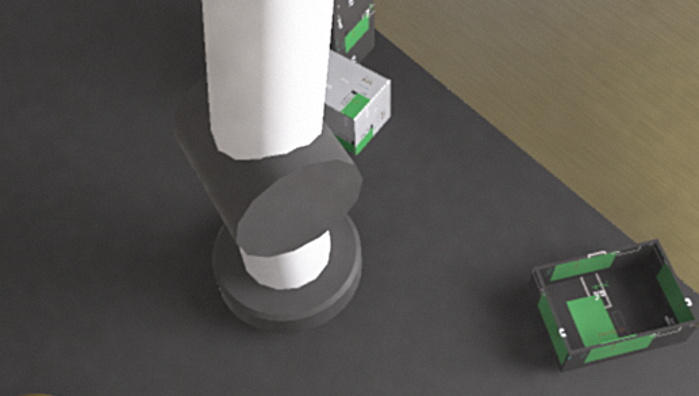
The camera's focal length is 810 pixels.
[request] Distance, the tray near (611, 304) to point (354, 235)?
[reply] ~24.3 centimetres.
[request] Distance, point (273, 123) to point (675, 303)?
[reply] ~41.0 centimetres.
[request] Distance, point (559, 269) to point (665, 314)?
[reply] ~10.6 centimetres.
